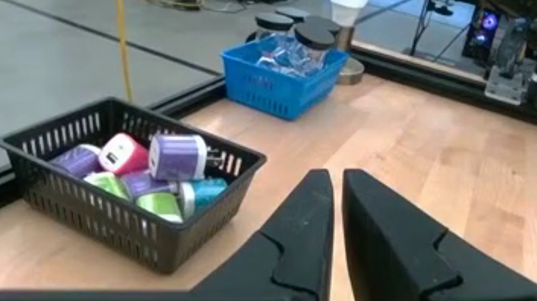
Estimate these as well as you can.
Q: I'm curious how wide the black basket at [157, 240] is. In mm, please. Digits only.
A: 156
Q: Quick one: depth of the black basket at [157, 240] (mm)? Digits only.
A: 297
